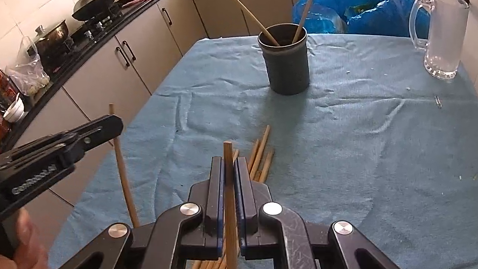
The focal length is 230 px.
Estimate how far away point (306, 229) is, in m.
0.065
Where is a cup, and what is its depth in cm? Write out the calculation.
Location: (288, 70)
Edges: (264, 60), (307, 58)
Apparent size = √((307 - 264)² + (60 - 58)²) = 43 px
True size ≈ 7.0 cm
Depth = focal length × true size / apparent size = 230 × 7.0 / 43 = 37.4 cm
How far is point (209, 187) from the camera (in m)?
0.092
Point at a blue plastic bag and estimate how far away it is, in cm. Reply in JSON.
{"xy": [367, 0], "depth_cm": 61.5}
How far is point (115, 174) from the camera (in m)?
0.372
